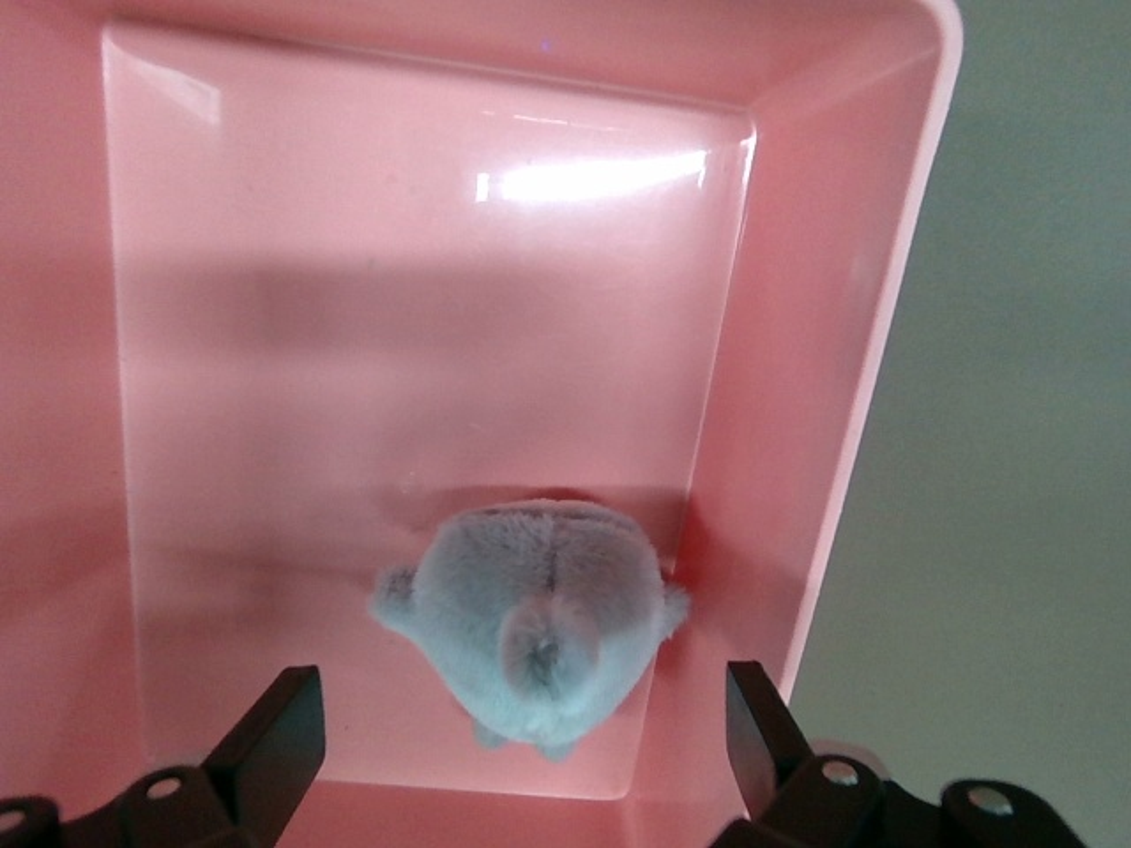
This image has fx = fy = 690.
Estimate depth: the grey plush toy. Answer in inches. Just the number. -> 7.6
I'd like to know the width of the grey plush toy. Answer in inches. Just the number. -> 3.2
